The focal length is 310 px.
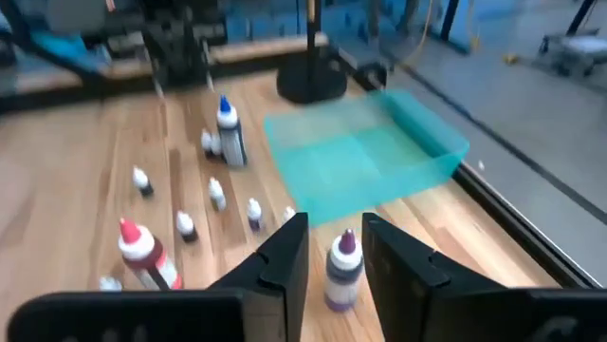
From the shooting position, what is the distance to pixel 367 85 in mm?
669

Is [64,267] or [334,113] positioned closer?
[64,267]

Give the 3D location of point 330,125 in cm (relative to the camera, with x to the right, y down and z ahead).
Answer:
(3.8, -8.0, 53.1)

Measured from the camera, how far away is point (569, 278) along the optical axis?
34.6 centimetres

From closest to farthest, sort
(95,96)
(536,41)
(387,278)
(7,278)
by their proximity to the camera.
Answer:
(387,278) → (7,278) → (95,96) → (536,41)

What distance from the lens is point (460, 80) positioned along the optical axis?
8.014 ft

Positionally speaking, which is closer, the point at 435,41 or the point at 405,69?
the point at 405,69

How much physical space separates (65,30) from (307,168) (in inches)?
29.83

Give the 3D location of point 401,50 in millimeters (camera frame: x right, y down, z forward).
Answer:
(865, -1126, 2847)

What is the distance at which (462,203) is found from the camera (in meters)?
0.434

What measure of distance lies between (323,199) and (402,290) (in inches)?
11.55

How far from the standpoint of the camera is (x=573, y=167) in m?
1.729

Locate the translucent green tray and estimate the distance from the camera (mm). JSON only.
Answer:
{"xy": [365, 162], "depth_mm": 499}

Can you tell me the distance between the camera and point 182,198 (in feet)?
1.464

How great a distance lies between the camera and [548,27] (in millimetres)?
3258

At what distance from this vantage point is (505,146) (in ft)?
6.086

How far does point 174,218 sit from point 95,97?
1.363 ft

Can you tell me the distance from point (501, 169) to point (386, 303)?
1.949 meters

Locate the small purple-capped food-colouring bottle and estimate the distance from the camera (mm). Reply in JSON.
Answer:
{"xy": [342, 271], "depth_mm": 272}
